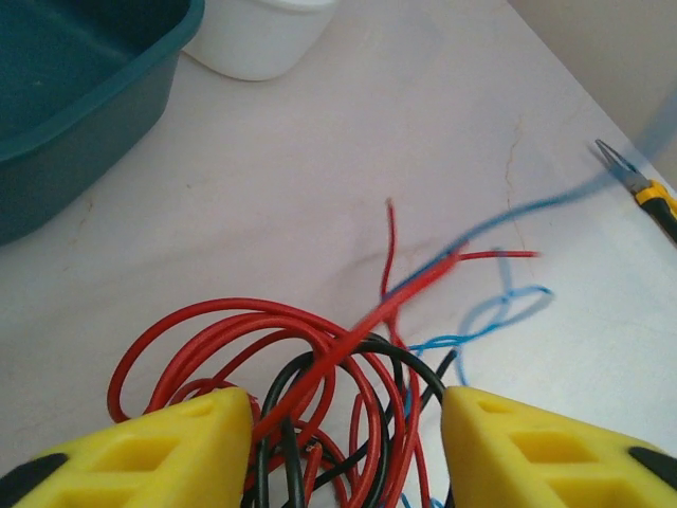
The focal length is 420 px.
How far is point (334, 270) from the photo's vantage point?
0.215 meters

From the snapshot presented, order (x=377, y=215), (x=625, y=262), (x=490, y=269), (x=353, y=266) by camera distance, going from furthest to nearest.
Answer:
1. (x=625, y=262)
2. (x=490, y=269)
3. (x=377, y=215)
4. (x=353, y=266)

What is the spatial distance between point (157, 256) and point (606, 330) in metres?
0.294

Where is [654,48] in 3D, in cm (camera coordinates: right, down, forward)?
(37.7, -24.6, 49.4)

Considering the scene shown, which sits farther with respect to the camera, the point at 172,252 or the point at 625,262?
the point at 625,262

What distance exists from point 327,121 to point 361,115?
0.100 ft

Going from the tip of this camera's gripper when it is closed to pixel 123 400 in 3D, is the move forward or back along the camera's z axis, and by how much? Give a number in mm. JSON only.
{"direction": "forward", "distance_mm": 54}

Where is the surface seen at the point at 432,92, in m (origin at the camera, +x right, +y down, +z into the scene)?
(0.076, -0.132, 0.341)

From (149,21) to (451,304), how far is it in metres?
0.213

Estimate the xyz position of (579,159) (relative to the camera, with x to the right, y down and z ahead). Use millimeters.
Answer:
(233, -91, 401)

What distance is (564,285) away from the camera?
0.964ft

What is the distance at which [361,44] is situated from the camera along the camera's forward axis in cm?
33.0

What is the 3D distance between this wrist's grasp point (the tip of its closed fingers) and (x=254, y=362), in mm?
90

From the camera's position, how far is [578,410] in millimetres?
241

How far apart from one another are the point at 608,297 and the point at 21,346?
13.98 inches

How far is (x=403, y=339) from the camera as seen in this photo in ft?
0.697

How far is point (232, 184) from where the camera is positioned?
0.698 feet

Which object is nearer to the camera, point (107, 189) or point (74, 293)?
point (74, 293)

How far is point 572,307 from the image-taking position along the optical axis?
286mm

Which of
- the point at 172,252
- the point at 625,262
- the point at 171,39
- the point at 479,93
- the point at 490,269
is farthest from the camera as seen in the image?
the point at 479,93

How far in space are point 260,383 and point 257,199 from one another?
0.305 ft

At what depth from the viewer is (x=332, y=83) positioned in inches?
11.40

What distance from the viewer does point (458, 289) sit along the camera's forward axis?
0.247 metres

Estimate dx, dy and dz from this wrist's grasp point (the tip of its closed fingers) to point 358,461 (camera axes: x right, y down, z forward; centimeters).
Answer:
(0.6, 4.5, 6.5)

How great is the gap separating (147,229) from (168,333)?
0.160 feet

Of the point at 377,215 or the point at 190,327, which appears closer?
the point at 190,327

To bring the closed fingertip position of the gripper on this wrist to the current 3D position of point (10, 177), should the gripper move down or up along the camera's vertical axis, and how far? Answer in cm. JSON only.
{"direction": "up", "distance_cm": 5.6}
